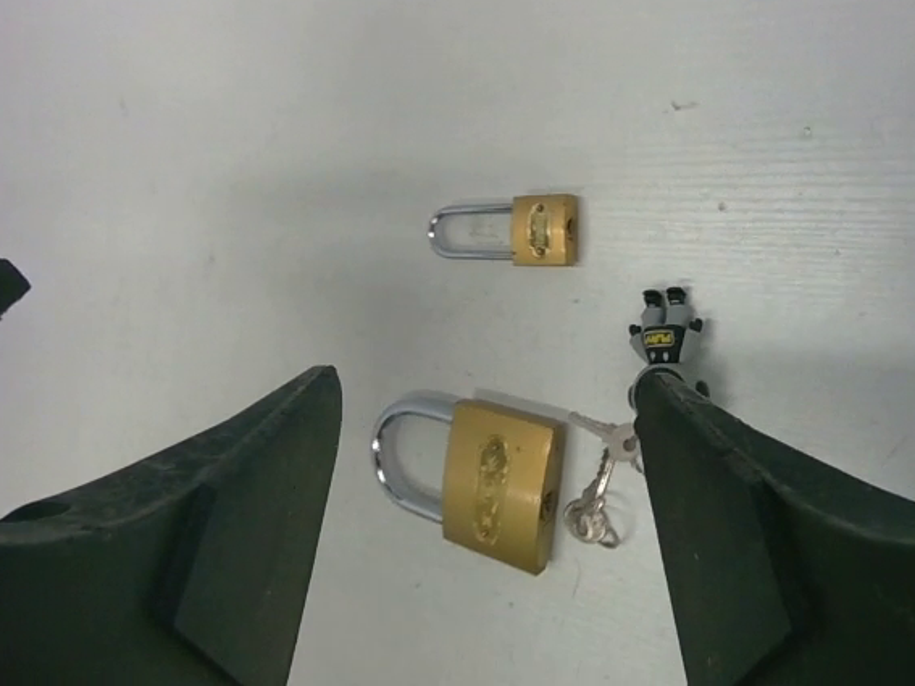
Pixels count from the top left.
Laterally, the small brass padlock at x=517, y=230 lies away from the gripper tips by 1.0 cm right.
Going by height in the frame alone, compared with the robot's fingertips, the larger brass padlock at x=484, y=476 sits lower.
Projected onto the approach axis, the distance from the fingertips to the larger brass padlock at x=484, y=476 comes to 5.5 cm.
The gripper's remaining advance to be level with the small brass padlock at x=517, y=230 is 13.1 cm.
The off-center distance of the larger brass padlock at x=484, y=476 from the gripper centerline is 0.4 cm left.
